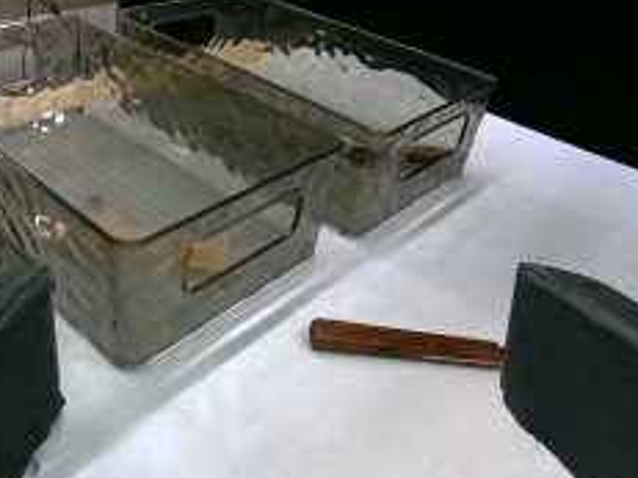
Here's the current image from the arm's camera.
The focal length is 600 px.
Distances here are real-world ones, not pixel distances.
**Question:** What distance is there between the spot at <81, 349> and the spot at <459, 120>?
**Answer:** 302 millimeters

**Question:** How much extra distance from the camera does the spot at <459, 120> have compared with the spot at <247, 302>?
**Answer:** 115 millimeters

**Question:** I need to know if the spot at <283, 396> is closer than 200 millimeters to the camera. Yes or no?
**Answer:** no

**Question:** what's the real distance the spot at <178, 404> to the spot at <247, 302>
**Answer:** 79 millimeters

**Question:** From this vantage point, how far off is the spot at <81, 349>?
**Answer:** 279 millimeters

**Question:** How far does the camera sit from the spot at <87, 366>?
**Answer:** 272 millimeters

